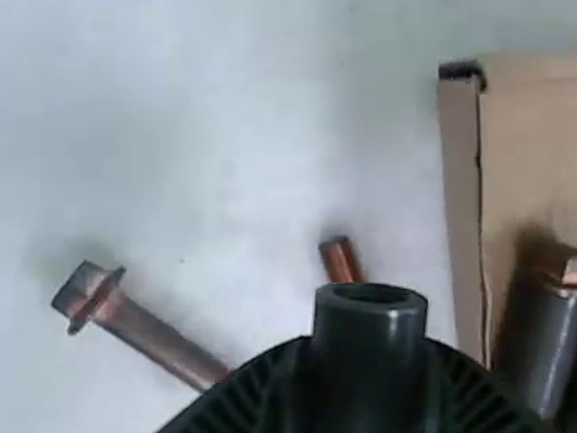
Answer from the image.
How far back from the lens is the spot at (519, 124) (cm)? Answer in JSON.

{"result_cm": 17.8}

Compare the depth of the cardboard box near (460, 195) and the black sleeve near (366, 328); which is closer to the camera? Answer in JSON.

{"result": "black sleeve"}

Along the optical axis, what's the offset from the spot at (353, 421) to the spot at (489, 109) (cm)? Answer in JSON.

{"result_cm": 5.8}

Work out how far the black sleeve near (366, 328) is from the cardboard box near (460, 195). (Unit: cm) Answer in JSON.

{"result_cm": 7.2}

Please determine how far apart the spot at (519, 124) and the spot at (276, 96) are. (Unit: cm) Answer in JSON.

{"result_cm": 6.2}

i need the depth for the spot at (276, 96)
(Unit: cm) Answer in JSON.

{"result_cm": 17.2}

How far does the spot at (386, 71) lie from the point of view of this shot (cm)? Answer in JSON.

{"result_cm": 17.1}

